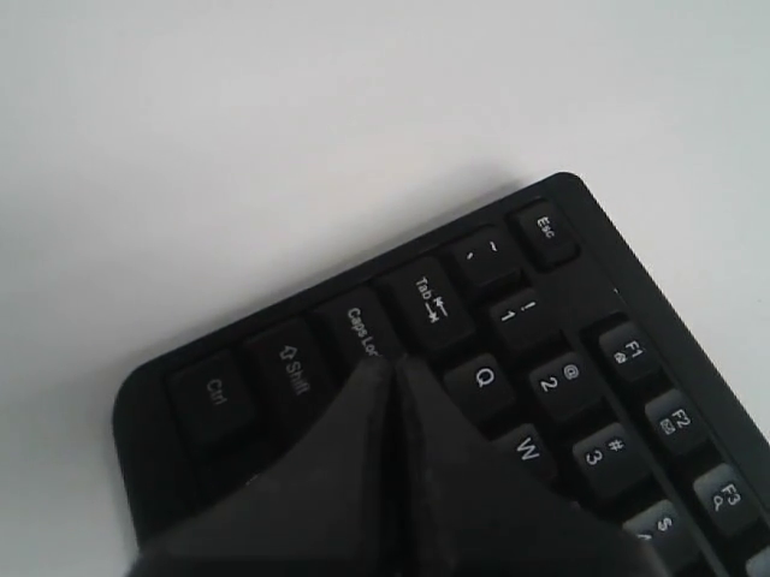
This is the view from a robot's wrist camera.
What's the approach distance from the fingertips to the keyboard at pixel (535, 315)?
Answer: Something like 1.4 in.
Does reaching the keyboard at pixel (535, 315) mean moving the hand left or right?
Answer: right
